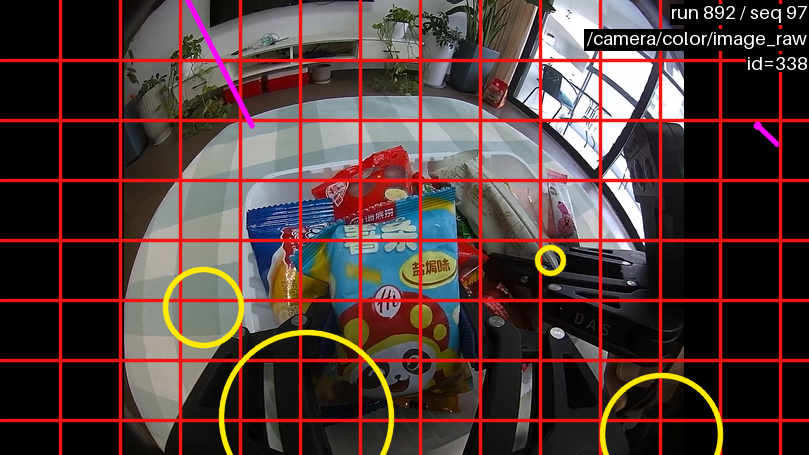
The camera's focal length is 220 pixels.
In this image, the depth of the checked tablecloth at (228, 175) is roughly 163 millimeters.
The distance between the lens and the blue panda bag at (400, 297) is 78 millimeters.
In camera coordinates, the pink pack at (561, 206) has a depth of 145 millimeters.
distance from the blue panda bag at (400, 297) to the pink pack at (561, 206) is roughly 161 millimeters
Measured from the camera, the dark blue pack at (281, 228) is 109 millimeters away.
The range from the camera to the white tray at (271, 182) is 137 millimeters.
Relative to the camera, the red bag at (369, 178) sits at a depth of 140 millimeters.
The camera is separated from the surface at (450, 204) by 96 millimeters.
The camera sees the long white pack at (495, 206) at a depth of 132 millimeters.
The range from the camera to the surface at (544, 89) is 1764 millimeters.
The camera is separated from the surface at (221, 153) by 176 millimeters.
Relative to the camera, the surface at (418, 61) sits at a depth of 1524 millimeters.
